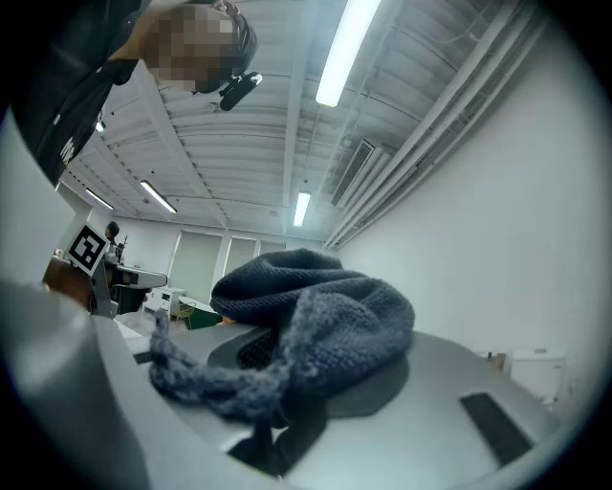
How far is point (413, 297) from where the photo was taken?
144.0cm

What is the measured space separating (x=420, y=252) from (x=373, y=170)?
1123mm

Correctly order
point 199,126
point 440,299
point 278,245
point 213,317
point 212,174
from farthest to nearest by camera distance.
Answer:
point 278,245 > point 213,317 > point 212,174 > point 199,126 > point 440,299

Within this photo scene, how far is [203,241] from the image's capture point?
3.675 m

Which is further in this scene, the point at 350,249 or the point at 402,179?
the point at 350,249

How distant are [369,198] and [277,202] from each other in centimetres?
174.2

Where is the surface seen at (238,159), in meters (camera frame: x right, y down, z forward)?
(-1.041, -1.200, 1.810)

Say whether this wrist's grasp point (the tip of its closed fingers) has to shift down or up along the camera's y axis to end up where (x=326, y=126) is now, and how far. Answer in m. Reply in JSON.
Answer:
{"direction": "up", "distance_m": 1.325}

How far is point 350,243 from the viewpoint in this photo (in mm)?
3411

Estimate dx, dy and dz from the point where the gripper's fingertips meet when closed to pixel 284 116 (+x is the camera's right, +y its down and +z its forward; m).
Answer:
(-0.270, -1.392, 1.140)

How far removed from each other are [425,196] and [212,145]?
110.18 inches

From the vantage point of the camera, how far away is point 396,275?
1.798 metres

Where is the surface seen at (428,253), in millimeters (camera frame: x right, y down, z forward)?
(1291, 119, 1329)

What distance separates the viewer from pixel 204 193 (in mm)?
2376

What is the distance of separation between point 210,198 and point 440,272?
3.735 m

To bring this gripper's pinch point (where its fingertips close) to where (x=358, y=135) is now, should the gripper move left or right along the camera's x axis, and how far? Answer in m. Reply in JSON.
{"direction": "right", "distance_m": 0.555}

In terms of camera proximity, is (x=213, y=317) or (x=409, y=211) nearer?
(x=409, y=211)

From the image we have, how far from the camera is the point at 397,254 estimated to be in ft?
6.036

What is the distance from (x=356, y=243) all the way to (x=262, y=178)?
7.477 ft

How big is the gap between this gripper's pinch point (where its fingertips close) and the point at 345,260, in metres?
3.596

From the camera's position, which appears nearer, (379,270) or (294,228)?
(379,270)

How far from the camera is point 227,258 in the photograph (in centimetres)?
367.3

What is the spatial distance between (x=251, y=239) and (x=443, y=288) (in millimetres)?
4183

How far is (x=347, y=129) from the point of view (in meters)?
1.357

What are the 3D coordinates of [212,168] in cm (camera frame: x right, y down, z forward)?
(-158.4, -118.9, 194.7)

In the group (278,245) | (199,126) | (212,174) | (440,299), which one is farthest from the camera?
(278,245)

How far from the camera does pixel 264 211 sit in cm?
318.2
